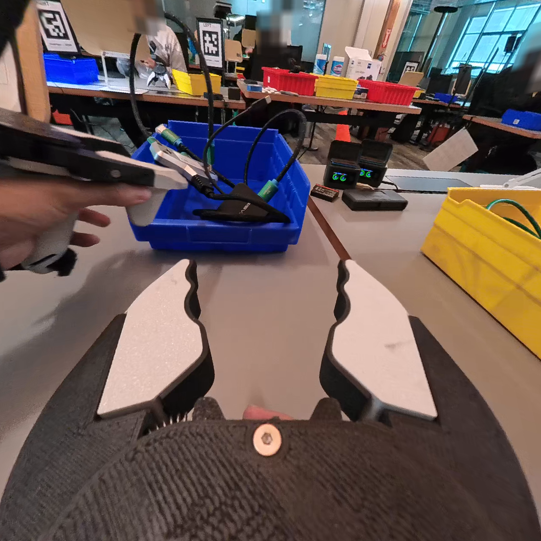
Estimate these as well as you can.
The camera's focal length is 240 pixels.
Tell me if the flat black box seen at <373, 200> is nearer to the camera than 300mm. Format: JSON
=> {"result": false}
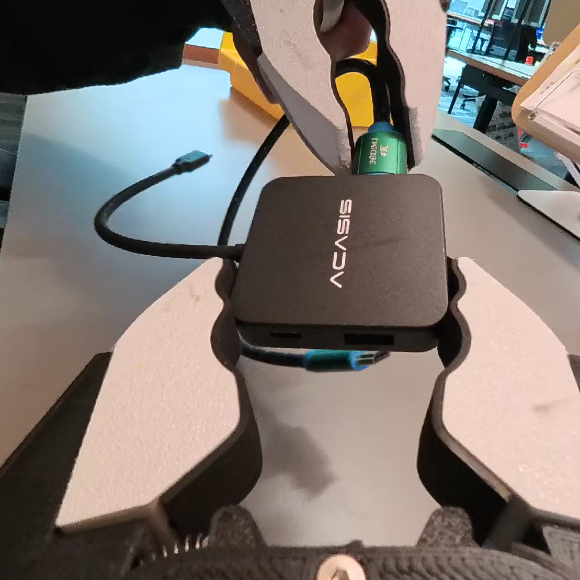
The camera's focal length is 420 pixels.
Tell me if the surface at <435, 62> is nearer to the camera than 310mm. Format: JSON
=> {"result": true}
